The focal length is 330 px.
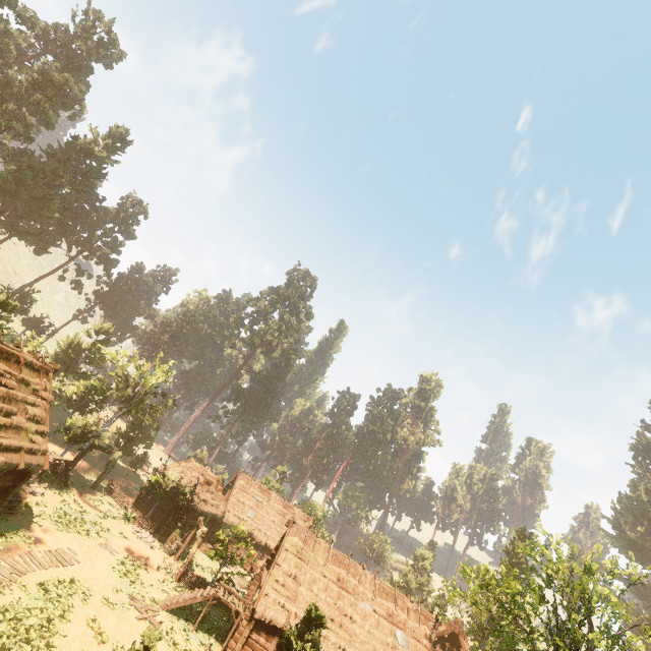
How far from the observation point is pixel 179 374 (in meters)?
78.0

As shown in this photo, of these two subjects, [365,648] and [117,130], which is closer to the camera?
[365,648]

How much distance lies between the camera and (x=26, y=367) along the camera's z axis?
19250mm

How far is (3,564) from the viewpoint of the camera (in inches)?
619

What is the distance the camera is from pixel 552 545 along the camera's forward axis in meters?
23.4

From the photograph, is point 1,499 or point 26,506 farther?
point 26,506

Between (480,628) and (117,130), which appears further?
(117,130)

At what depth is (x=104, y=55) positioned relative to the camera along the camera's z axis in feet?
160

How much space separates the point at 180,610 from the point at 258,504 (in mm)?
19928

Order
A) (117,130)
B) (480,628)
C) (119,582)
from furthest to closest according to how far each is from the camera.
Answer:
(117,130)
(480,628)
(119,582)

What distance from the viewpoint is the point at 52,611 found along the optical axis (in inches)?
591

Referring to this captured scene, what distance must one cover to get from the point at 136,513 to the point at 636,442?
10220 centimetres

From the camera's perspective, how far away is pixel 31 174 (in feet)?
137

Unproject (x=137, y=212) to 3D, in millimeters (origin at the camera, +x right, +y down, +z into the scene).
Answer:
(-34486, -20841, 59812)

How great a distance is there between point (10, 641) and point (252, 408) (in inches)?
2466

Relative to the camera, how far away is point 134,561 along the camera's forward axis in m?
23.1

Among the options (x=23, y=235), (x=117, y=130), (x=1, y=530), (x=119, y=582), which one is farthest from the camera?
(x=117, y=130)

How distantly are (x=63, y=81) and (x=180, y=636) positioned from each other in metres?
60.0

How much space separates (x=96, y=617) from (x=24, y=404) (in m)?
11.9

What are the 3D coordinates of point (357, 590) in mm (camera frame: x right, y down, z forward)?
(2246, 18571, 22812)

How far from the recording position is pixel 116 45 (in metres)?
51.1

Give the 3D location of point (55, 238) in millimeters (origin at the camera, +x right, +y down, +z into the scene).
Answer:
(-41070, -13226, 49500)

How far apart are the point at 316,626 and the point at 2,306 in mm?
32319
